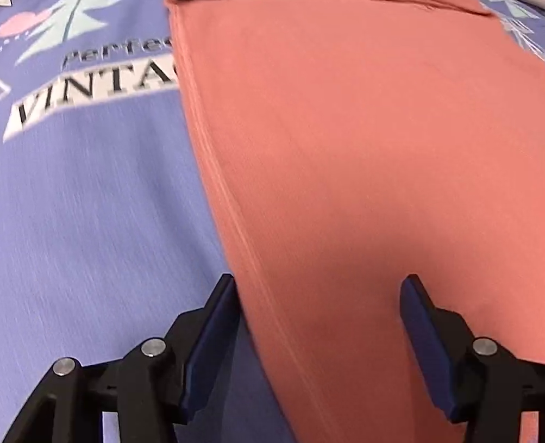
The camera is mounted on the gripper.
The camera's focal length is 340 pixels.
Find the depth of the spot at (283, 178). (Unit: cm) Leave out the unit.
14.1
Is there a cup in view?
No, there isn't.
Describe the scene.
A plain coral-coloured cloth lies over a bluish-purple printed fabric. The tips of a dark two-fingered gripper reach in from the bottom edge, one on each side.
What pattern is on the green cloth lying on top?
The cloth on top is coral rather than green, and it looks plain.
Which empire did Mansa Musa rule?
The Mali Empire
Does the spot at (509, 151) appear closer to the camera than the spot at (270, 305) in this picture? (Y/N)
N.
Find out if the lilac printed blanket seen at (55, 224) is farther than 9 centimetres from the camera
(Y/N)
Y.
